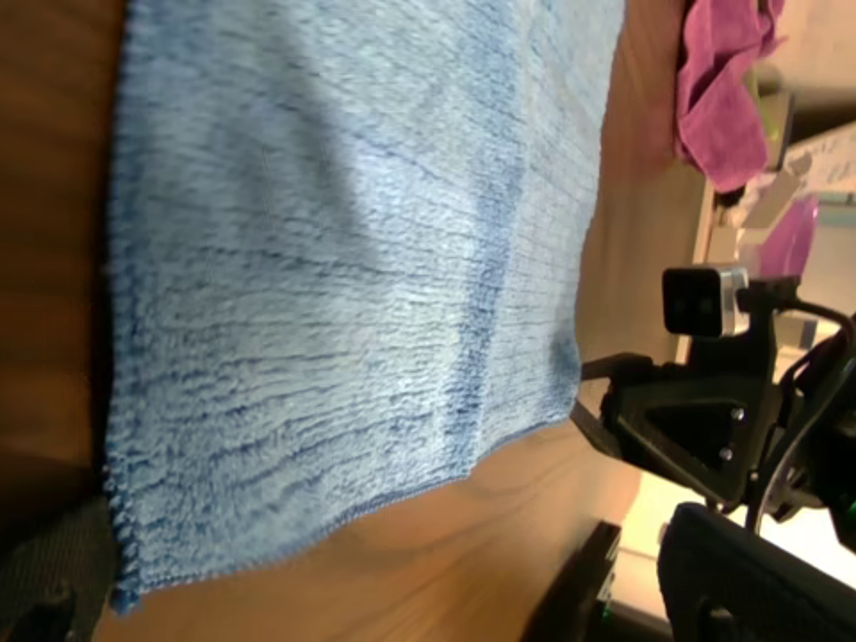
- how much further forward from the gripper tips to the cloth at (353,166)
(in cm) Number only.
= 7.3
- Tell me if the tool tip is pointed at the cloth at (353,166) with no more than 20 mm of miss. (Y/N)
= N
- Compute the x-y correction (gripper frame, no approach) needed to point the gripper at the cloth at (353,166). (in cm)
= left by 0.6, up by 4.4
